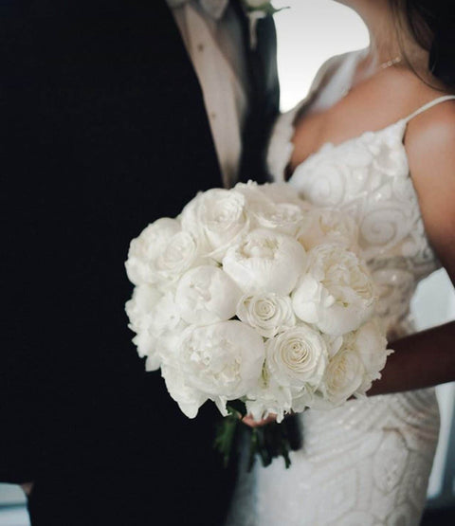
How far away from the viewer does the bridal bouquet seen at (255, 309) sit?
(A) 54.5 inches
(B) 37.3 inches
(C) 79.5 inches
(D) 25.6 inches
D
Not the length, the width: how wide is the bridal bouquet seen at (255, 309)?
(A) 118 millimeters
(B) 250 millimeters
B
